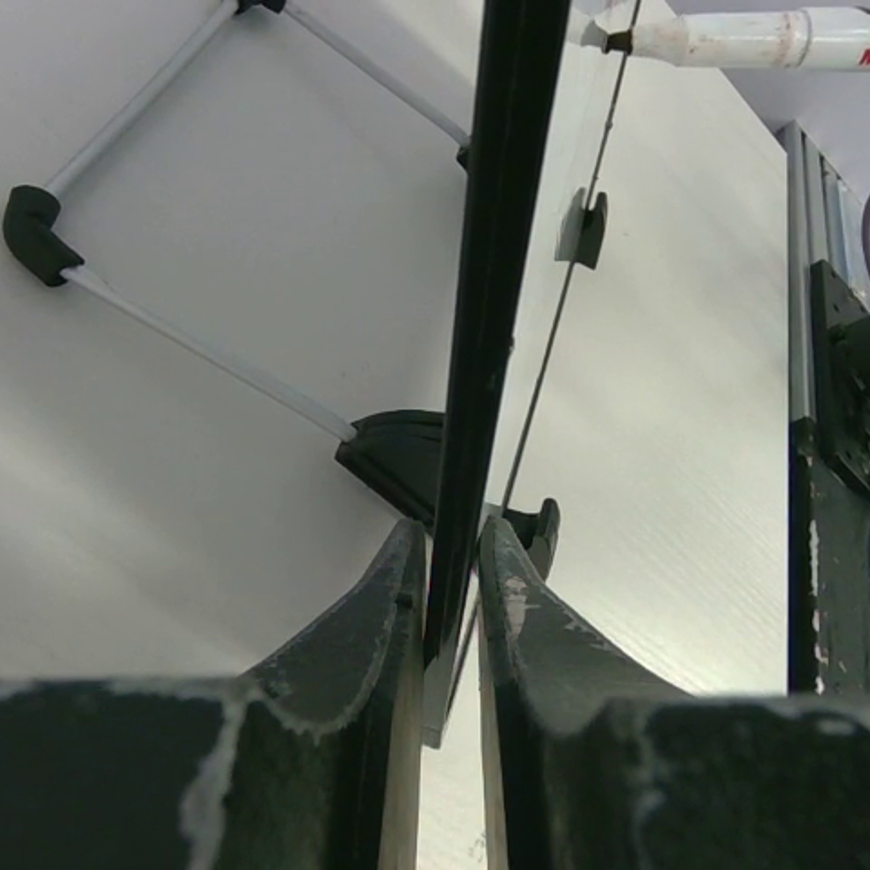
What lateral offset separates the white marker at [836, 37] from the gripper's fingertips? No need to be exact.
right 0.06 m
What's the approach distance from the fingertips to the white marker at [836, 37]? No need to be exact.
0.05 m
